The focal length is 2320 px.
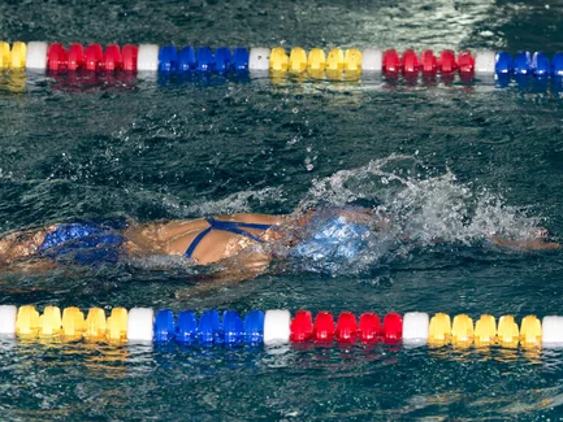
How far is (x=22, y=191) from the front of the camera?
10834mm

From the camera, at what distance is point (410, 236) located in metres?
9.82

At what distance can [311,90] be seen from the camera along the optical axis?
13.5 metres

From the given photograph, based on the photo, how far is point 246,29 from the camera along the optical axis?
1539 centimetres

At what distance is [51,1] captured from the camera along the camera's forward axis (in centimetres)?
1640

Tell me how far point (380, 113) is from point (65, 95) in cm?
185

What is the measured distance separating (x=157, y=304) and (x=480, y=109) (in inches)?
165

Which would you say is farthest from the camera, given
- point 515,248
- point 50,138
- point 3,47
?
point 3,47

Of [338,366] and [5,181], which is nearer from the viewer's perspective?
[338,366]

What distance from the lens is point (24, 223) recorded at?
10.2 meters

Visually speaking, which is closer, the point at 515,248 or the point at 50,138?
the point at 515,248

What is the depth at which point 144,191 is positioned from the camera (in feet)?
35.7

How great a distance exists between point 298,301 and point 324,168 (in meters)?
2.38

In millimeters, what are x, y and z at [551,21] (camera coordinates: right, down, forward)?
(1827, -1283, 15707)

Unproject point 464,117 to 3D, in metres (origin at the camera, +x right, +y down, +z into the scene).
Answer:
(0.99, -0.50, 12.53)

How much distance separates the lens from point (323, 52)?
1427 centimetres

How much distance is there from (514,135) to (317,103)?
55.5 inches

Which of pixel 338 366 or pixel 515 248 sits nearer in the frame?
pixel 338 366

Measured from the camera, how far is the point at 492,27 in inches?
614

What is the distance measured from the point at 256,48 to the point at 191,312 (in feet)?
18.9

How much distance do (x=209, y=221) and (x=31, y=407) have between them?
2.23 meters

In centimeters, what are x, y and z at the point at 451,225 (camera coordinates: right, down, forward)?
(73, 6, 995)

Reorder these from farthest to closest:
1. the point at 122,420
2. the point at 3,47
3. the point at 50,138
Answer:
the point at 3,47 > the point at 50,138 > the point at 122,420
